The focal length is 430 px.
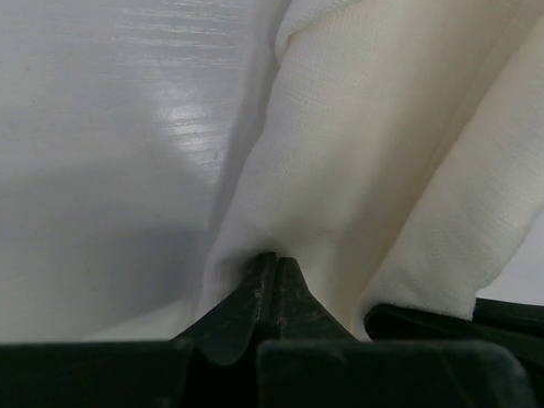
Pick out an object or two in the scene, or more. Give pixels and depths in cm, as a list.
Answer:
- napkin (379,156): 14.7 cm

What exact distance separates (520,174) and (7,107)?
129mm

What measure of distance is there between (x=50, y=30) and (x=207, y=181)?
0.05 m

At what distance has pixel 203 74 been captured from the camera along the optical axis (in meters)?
0.11

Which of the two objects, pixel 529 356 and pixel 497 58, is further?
pixel 497 58

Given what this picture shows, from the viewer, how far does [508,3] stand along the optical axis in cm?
14.0

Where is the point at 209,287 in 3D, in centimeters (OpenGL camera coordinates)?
(-2.1, -2.8, -14.4)

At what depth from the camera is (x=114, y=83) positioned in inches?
4.08

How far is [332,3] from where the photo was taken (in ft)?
0.36

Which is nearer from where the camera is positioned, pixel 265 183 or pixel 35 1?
pixel 35 1

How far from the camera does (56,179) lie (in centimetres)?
10.8

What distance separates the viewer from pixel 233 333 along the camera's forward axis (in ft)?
0.27

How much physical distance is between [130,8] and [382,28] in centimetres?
6.9

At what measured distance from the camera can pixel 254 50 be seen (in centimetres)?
11.5

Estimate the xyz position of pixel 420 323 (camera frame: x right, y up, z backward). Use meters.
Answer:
(0.042, -0.034, -0.118)

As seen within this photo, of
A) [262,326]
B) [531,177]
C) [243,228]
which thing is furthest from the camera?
[243,228]

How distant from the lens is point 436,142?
158mm

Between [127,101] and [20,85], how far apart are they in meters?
0.02
